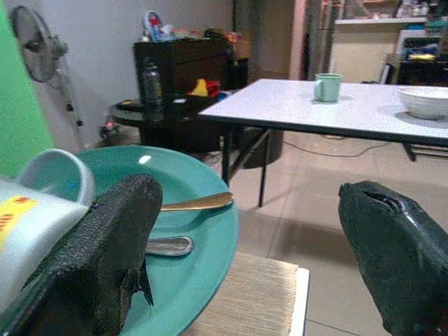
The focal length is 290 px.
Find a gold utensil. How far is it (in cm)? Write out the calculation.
Pixel: (197, 201)
Opposite edges: (165, 212), (233, 197)
Size in the image = sqrt((233 - 165)^2 + (212 - 197)^2) = 70 px
Physical size ≈ 5.1 cm
Depth = focal length * physical size / size in the image = 290 * 5.1 / 70 = 21.1 cm
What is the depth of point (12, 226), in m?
0.128
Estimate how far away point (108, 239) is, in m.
0.065
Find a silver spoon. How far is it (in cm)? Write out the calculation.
Pixel: (169, 245)
Opposite edges: (169, 237), (169, 257)
Size in the image = 257 - 237 = 20 px
Physical size ≈ 1.3 cm
Depth = focal length * physical size / size in the image = 290 * 1.3 / 20 = 18.9 cm
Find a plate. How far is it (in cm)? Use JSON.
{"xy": [192, 281], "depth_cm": 15.8}
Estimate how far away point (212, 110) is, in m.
0.790
